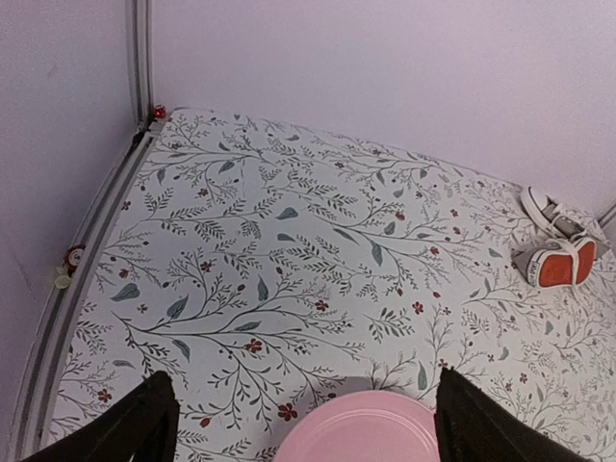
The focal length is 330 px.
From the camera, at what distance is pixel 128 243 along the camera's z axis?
354 mm

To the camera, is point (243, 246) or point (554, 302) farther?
point (554, 302)

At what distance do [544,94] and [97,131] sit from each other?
757 millimetres

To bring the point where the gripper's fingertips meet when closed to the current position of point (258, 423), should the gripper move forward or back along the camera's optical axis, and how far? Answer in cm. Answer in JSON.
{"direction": "forward", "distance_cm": 17.9}

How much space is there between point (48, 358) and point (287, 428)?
0.257m

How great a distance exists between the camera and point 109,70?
377 mm

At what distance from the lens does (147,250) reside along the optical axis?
1.167ft

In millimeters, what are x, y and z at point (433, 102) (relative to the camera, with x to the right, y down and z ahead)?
(225, -216, 516)

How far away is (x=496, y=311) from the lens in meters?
0.415

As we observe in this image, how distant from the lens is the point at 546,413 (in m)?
0.324

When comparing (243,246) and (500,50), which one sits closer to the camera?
(243,246)

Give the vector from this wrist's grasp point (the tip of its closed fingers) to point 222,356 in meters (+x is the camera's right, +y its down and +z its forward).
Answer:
(-0.083, 0.079, 0.212)

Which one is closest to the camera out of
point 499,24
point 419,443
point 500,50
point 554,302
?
point 419,443

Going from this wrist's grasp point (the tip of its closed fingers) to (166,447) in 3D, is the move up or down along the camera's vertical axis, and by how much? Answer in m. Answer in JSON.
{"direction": "down", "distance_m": 0.017}

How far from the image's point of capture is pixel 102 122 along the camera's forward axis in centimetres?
40.4

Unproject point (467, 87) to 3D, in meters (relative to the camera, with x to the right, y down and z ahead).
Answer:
(0.280, -0.240, 0.484)

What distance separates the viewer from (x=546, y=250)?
1.445 ft

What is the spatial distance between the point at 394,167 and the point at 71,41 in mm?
522

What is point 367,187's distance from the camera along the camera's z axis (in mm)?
507

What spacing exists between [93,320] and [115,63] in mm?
358

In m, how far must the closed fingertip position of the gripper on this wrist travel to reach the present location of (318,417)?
0.213

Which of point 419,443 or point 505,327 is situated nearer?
point 419,443

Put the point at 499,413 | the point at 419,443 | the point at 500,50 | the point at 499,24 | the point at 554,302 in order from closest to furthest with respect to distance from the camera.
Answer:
the point at 499,413
the point at 419,443
the point at 499,24
the point at 500,50
the point at 554,302

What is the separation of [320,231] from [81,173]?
13.43 inches

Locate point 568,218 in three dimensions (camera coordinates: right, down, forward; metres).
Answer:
(0.548, -0.016, 0.532)

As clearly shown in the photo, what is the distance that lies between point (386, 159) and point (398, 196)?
91 mm

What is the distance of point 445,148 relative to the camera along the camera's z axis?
59.2 centimetres
